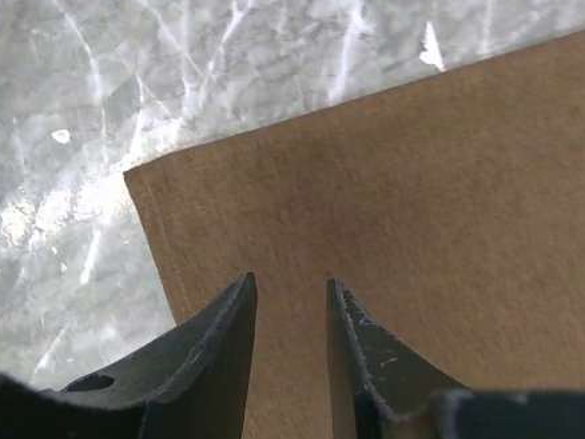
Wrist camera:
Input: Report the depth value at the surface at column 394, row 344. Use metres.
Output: It's 0.095 meters away.
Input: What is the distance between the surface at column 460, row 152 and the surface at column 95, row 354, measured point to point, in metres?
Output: It comes to 0.200 meters.
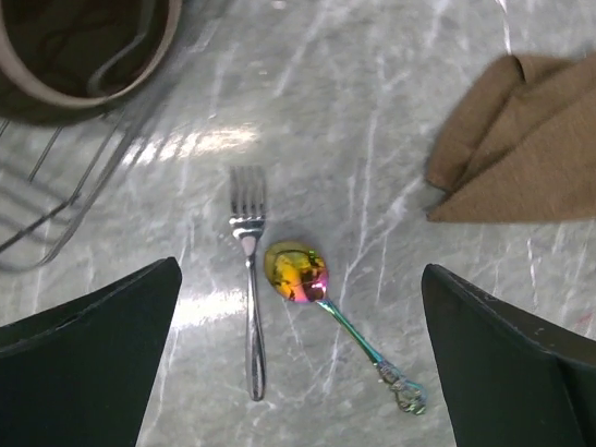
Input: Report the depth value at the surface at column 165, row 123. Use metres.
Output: It's 0.318 meters away.
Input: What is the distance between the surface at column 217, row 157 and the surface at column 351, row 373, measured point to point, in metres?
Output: It comes to 0.208 meters.
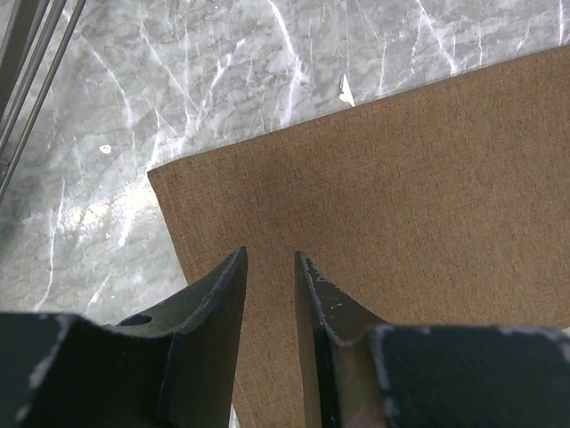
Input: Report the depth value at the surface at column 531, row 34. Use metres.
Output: It's 0.288 meters away.
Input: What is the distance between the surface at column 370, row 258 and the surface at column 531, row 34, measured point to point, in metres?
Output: It comes to 0.231 meters.
